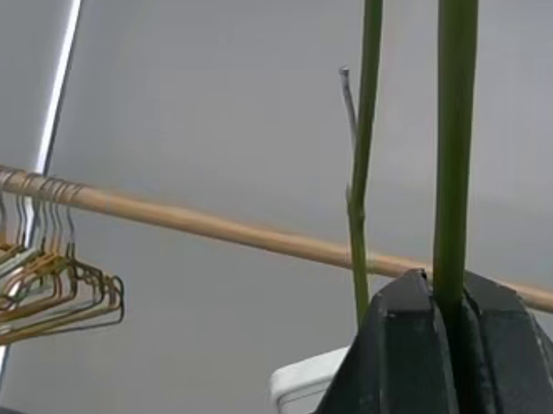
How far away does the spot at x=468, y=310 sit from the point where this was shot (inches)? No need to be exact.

3in

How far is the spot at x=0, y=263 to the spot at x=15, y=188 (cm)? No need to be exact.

9cm

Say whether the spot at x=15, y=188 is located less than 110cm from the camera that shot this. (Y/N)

Y

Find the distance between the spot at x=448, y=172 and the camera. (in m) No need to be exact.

0.08m

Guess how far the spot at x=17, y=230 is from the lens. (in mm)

794mm

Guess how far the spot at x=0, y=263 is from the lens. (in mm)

750mm

